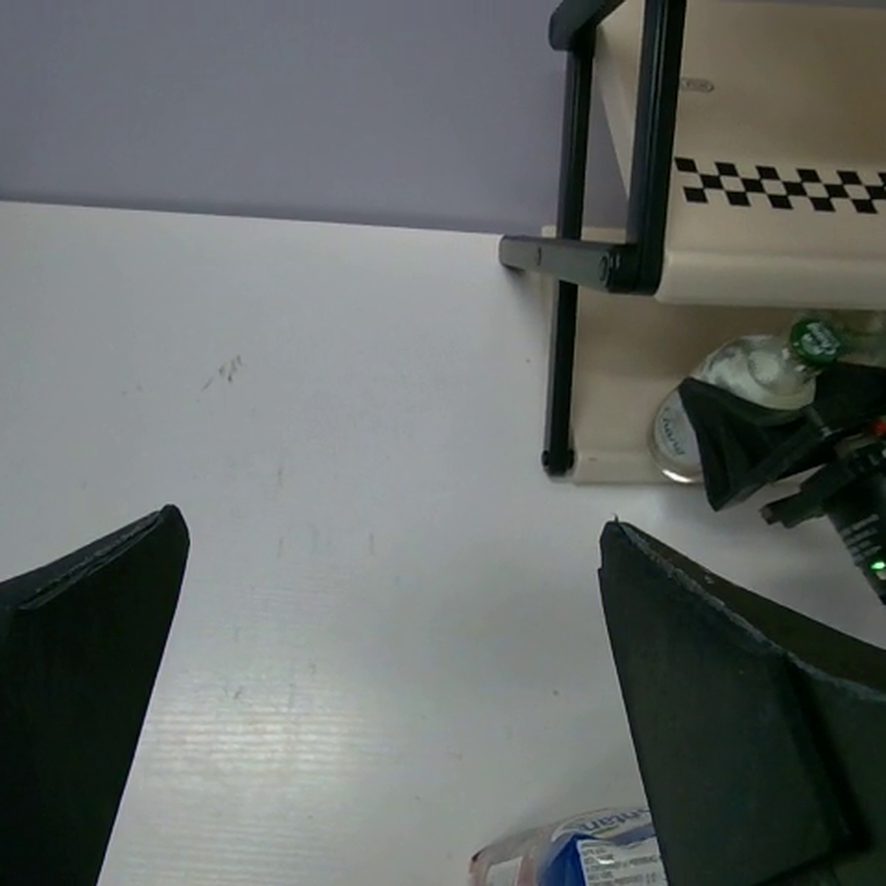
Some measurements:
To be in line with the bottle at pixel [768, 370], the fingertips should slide 19.0 cm to the right.
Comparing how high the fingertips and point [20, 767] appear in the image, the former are higher.
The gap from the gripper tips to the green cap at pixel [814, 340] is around 30.3 cm.
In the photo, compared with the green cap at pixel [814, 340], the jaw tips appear lower.
